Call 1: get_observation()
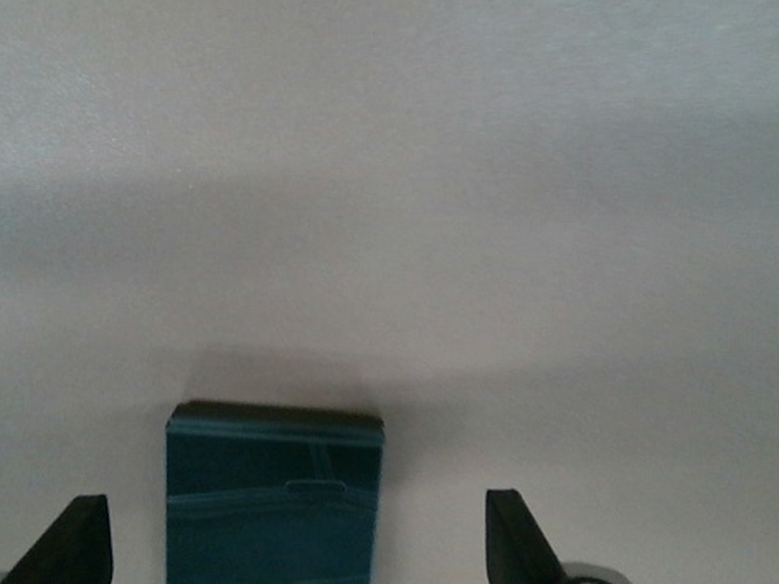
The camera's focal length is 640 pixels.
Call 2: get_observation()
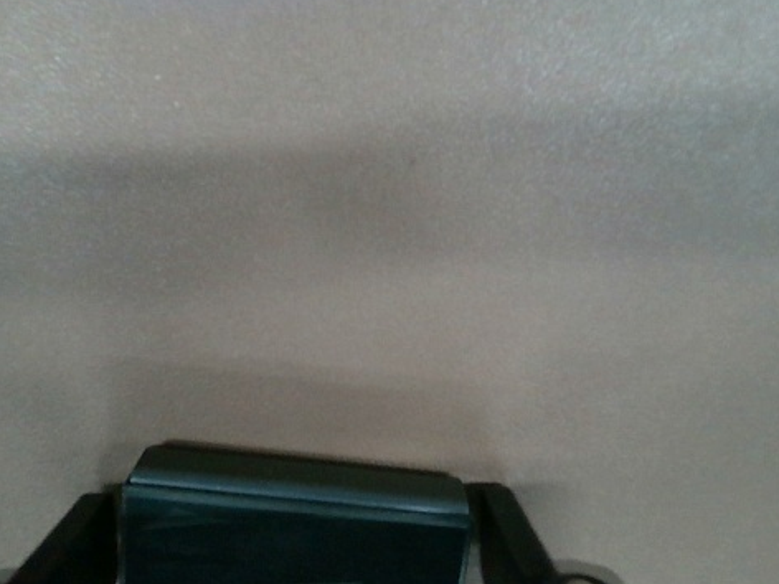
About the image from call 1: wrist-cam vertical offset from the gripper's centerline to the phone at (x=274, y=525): Down by 1 inch
